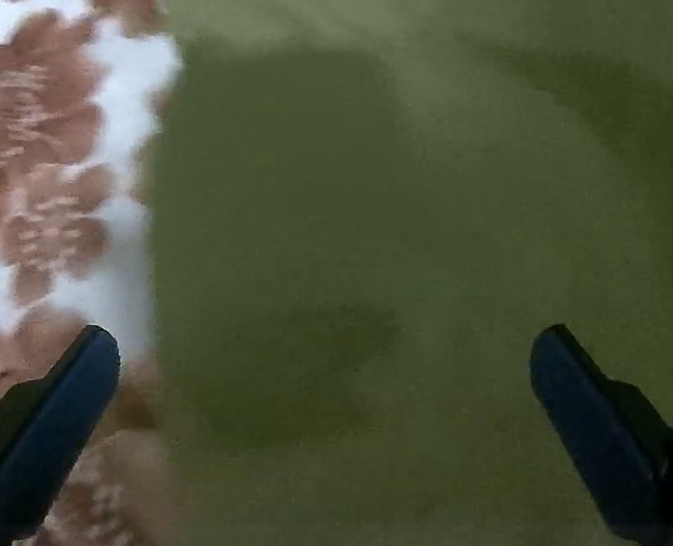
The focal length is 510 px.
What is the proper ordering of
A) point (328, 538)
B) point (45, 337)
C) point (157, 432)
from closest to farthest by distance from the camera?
point (328, 538) < point (157, 432) < point (45, 337)

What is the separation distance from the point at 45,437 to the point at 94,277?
0.169 meters

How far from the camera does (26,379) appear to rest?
0.222m

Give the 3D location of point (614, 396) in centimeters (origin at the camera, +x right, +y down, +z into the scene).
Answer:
(5.4, 2.6, 8.8)

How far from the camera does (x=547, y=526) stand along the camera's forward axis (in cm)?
15.7

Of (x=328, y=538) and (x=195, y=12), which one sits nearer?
(x=328, y=538)

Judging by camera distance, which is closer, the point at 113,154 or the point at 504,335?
the point at 504,335

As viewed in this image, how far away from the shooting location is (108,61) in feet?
0.912

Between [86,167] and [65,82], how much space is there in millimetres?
77

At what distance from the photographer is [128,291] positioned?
22.7cm

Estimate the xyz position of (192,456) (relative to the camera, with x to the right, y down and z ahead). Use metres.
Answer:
(-0.058, 0.077, 0.196)

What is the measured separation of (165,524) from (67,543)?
58 millimetres

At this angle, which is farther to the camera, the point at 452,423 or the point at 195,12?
the point at 195,12

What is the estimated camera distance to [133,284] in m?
0.227

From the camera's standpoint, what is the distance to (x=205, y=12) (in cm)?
27.1

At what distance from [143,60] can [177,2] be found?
47mm

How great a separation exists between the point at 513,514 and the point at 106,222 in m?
0.227

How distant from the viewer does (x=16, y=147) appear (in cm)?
27.2

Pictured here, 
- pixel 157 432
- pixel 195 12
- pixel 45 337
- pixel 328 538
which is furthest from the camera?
pixel 195 12

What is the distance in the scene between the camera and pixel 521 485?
0.164 meters

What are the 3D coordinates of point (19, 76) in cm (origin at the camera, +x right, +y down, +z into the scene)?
(-22.6, -13.1, 29.1)

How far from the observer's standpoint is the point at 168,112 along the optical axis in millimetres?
256
